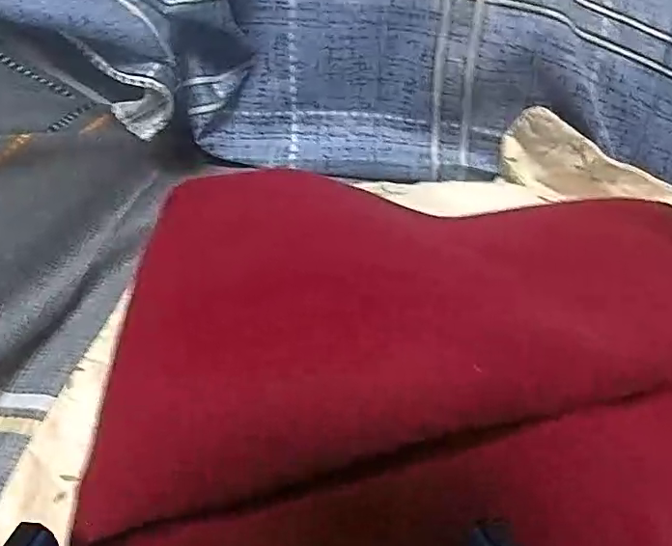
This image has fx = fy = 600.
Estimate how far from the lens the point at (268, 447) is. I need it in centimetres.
The camera sees the point at (268, 447) at a depth of 11.9 centimetres.
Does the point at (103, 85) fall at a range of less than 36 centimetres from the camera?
Yes.
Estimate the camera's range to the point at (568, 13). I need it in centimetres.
The point at (568, 13) is at a depth of 24.3 centimetres.
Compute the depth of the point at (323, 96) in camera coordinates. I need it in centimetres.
The point at (323, 96) sits 29.7 centimetres from the camera.
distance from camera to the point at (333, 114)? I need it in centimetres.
The point at (333, 114) has a depth from the camera of 30.2 centimetres.
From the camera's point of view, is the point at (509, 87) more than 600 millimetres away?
No.
